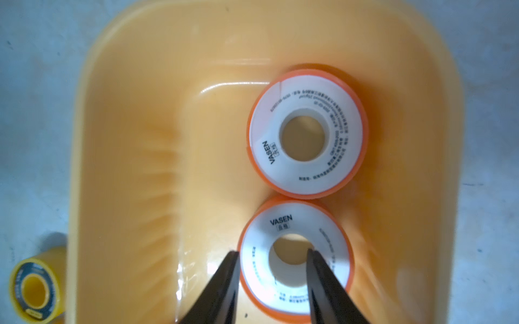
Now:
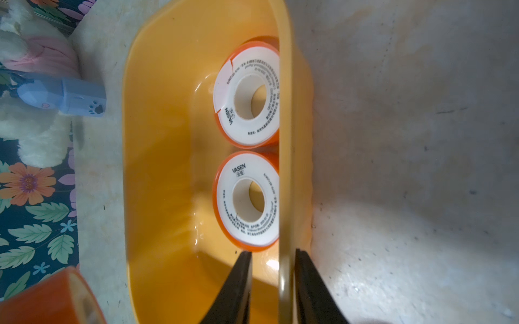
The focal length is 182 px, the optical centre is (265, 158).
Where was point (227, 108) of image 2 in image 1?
[267, 142]
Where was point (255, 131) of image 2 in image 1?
[311, 177]
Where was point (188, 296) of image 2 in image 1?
out of view
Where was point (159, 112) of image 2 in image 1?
[137, 117]
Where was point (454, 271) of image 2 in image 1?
[456, 311]
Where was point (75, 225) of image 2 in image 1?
out of view
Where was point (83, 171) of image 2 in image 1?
out of view
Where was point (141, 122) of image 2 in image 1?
[107, 130]
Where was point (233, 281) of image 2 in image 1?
on the gripper
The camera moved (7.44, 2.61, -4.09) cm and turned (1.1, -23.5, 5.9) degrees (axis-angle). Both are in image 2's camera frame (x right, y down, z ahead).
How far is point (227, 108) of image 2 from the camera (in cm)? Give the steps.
Same point in image 1: (267, 142)
Lens distortion: small
With the camera's turn undone = (267, 142) rotated by (-1.1, 23.5, -5.9) degrees = (345, 140)
Parallax in x = 345 - 227 = 118 px
Pixels from centre = 345 - 265 = 80 px
Depth = (focal length × move right - pixels from centre × move ahead) / parallax = (182 × 7.44 - 80 × (-4.09)) / 118 = (1354.08 - (-327.2)) / 118 = 1681.28 / 118 = 14.2 cm
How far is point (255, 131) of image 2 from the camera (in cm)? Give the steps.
Same point in image 1: (311, 177)
Lens distortion: small
With the camera's turn undone = (311, 177) rotated by (-1.1, 23.5, -5.9) degrees = (408, 175)
Parallax in x = 408 - 255 = 153 px
Pixels from centre = 408 - 265 = 143 px
Depth = (focal length × move right - pixels from centre × move ahead) / parallax = (182 × 7.44 - 143 × (-4.09)) / 153 = (1354.08 - (-584.87)) / 153 = 1938.95 / 153 = 12.7 cm
